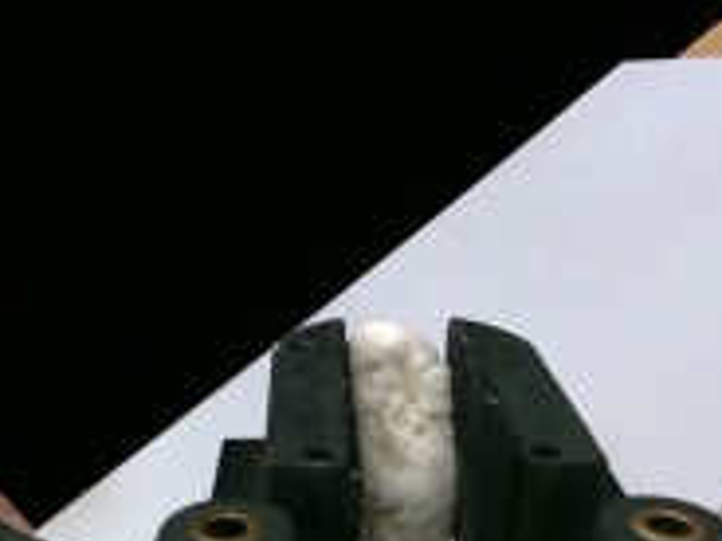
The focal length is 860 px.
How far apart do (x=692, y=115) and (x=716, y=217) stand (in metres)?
0.115

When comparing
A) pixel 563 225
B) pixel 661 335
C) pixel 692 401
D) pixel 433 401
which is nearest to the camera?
pixel 433 401

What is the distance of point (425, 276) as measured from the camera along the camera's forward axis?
499mm

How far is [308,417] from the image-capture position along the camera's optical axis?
8.4cm

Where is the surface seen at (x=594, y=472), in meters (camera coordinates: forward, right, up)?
(0.075, 0.021, -0.018)

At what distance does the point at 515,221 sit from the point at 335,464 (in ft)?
1.406

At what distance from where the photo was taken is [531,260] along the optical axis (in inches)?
17.50

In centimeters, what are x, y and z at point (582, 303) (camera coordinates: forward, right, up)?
(38.7, 9.9, -1.6)

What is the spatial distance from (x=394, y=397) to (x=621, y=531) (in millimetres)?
35

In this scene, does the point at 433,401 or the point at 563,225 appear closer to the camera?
the point at 433,401

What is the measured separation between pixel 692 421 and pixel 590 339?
0.247 feet

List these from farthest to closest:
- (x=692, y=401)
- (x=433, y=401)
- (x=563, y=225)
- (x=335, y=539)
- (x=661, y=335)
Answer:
(x=563, y=225), (x=661, y=335), (x=692, y=401), (x=433, y=401), (x=335, y=539)

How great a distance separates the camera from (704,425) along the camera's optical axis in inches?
11.32

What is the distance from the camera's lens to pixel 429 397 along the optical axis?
9.9cm

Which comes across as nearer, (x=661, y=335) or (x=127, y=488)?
(x=661, y=335)

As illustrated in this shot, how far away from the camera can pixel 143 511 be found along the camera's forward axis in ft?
1.465

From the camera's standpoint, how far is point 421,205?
1276 mm

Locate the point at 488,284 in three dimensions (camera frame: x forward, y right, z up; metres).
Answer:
(0.450, 0.066, -0.008)

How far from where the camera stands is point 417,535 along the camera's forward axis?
89mm

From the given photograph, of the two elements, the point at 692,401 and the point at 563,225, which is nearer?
the point at 692,401

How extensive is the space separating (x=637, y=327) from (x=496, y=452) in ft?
0.937

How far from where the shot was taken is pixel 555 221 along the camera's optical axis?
0.465 metres

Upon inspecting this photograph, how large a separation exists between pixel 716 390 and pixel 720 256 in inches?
3.22
